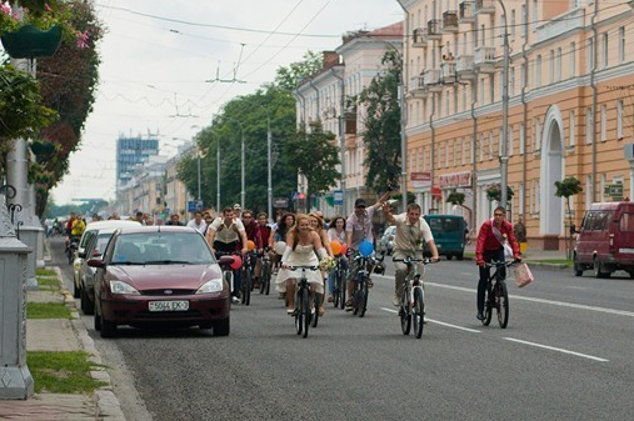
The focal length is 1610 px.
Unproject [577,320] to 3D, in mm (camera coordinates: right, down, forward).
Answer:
(3677, 1556, 22772)

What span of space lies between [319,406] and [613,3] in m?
56.9

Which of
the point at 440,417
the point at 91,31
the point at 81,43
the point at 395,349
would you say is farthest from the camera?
the point at 91,31

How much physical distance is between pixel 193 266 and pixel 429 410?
362 inches

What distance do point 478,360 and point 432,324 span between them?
6.26 metres

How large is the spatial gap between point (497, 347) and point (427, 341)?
4.46 feet

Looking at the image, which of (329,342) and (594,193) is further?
(594,193)

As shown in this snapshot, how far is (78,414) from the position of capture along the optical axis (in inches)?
430

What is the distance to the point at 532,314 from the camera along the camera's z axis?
80.4 ft

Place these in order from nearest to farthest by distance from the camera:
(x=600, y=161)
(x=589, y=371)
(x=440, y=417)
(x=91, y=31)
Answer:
(x=440, y=417), (x=589, y=371), (x=91, y=31), (x=600, y=161)

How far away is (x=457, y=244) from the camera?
67495 mm

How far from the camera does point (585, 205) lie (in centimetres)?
6992

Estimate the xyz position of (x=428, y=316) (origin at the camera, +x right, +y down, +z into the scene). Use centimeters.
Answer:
(166, 158, 2397)

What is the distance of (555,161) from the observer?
74796mm

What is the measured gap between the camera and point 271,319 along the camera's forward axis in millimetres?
23736

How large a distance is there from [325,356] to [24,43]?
17.0 ft

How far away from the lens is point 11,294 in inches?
468

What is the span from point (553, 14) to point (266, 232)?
46.0 m

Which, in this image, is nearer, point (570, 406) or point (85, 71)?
point (570, 406)

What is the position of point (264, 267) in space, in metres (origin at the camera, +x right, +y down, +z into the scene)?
(-1.07, 1.18, 32.79)

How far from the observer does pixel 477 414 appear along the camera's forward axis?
11.3 m

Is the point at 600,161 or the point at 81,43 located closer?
the point at 81,43

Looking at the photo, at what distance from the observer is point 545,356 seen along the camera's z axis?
53.3 feet
